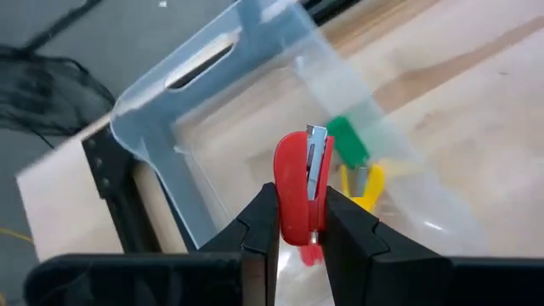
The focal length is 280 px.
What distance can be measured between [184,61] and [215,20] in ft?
0.119

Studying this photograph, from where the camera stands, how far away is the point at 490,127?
0.196 m

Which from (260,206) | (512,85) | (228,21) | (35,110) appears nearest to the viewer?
(260,206)

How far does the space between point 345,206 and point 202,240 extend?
163 millimetres

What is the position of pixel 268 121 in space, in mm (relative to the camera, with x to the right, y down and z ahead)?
(-5, -30, 236)

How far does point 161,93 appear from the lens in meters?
0.204

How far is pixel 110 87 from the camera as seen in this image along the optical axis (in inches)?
53.08

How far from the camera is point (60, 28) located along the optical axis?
1.477 metres

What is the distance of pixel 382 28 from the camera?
0.729ft

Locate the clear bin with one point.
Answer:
[161,145]

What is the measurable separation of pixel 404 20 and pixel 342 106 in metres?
0.084

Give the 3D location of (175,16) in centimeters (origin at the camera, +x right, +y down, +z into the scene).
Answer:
(-47.1, -66.5, 130.7)

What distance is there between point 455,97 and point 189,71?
0.661 ft

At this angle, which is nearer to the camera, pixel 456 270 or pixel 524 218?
pixel 456 270

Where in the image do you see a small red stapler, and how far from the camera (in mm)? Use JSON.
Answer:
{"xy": [296, 191], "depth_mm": 90}

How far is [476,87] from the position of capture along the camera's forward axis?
0.660 ft

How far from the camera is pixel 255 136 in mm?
237

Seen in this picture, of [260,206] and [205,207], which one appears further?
[205,207]

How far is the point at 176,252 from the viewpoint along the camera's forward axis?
239mm
